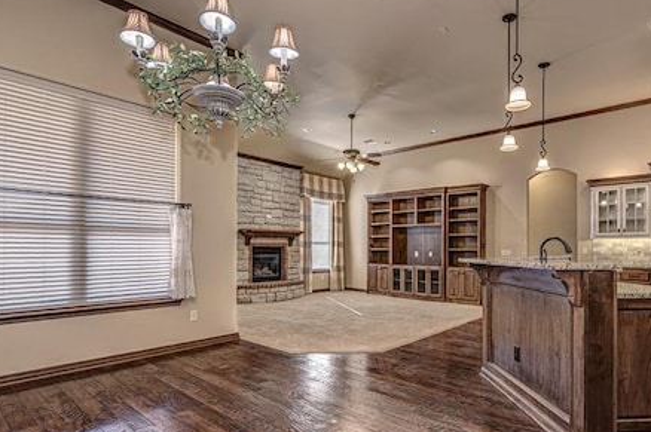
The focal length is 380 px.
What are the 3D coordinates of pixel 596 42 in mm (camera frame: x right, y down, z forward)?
(3191, -2029, 4284)

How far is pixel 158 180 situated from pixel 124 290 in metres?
1.20

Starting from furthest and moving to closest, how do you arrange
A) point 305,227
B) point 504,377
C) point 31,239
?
point 305,227 > point 31,239 > point 504,377

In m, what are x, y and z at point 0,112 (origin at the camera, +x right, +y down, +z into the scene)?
(-2.62, -0.82, 3.57)

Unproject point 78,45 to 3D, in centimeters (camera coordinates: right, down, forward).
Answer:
(-222, -153, 394)

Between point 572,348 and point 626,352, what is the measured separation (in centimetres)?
35

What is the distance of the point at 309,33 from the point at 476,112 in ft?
11.9

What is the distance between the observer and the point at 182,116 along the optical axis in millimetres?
4090

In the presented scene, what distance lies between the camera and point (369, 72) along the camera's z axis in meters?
5.42

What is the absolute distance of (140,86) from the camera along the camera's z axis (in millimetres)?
4265

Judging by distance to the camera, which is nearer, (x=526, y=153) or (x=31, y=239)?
(x=31, y=239)

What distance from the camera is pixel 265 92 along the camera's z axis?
3.63 m

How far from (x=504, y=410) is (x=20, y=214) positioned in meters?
4.26

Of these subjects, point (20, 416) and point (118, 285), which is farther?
point (118, 285)

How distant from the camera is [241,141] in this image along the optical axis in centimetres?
844

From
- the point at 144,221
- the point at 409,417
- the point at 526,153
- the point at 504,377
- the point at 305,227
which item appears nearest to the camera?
the point at 409,417

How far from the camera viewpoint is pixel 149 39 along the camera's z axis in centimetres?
324

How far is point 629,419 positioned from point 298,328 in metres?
4.07

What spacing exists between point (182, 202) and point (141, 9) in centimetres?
195

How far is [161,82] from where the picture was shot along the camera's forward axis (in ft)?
11.8

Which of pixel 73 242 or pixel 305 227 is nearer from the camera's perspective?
pixel 73 242

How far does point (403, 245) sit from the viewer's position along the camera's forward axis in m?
9.26

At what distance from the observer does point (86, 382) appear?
3.50 metres
